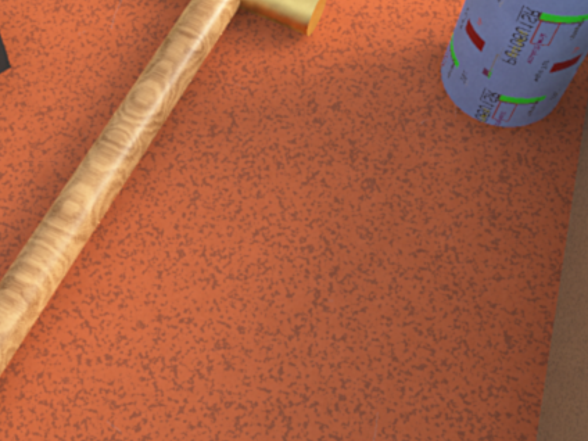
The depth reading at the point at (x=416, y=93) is 52.4 cm.
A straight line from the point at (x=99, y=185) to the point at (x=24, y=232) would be 5.0 cm long.
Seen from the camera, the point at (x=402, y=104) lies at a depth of 52.0 cm.
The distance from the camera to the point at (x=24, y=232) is 46.8 cm.
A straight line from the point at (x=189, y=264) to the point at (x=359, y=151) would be 11.3 cm long.
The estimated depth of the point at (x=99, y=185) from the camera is 45.7 cm.
